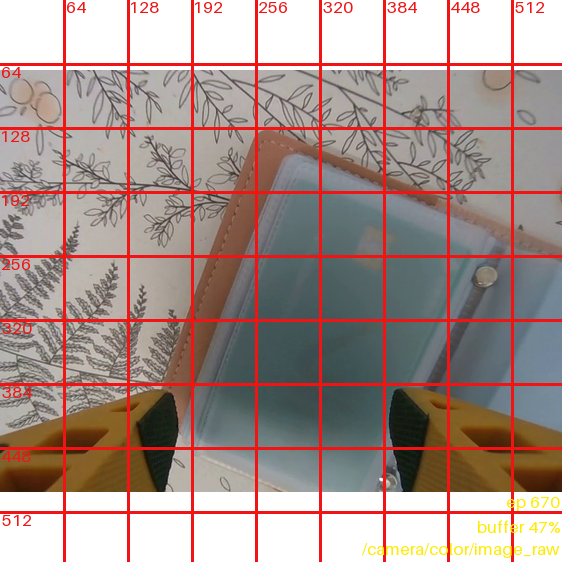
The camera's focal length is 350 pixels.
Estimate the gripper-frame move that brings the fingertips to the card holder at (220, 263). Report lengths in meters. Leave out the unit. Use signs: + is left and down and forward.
[0.021, -0.027, 0.034]
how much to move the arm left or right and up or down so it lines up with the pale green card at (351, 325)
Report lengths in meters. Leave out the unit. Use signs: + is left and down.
[-0.020, -0.014]
